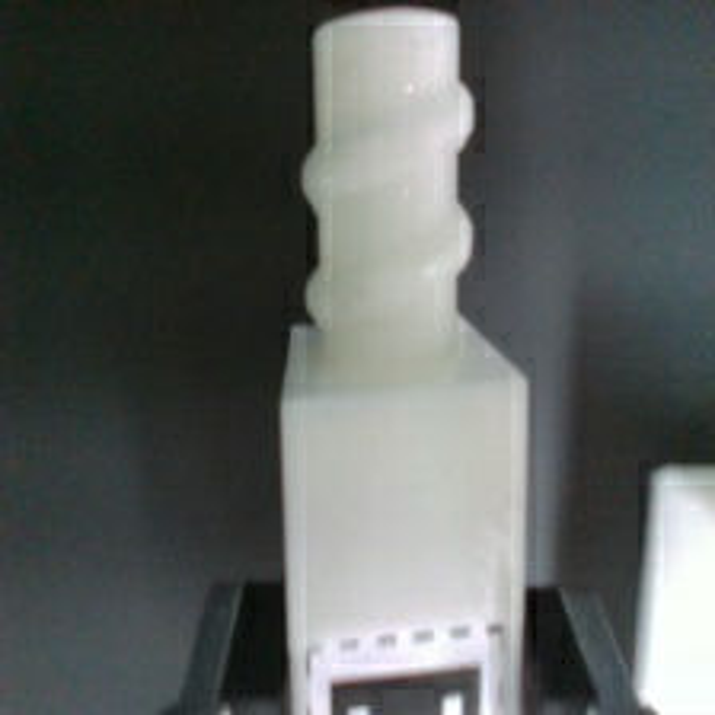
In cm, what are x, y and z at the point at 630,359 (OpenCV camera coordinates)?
(6.2, 0.1, 11.7)

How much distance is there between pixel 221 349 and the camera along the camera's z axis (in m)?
0.112

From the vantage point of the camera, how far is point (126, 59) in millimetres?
106

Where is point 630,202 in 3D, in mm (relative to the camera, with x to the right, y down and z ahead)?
(60, -19, 114)

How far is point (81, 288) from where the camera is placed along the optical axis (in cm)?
10.9

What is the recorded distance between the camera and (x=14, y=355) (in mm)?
109

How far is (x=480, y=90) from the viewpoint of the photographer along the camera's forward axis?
110mm

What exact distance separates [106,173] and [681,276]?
12.8cm

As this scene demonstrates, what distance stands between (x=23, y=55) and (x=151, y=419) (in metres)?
0.050

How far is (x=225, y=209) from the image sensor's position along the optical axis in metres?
0.109

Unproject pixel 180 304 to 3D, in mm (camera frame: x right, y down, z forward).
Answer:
(-40, -6, 110)

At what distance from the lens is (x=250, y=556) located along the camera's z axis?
0.116 metres

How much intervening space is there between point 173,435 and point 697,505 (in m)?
0.119

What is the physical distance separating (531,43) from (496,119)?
0.039 ft

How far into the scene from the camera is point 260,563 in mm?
116

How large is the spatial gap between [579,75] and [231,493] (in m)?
0.093

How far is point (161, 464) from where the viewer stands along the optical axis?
11.3 cm

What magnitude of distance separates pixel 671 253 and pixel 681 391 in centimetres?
1.8
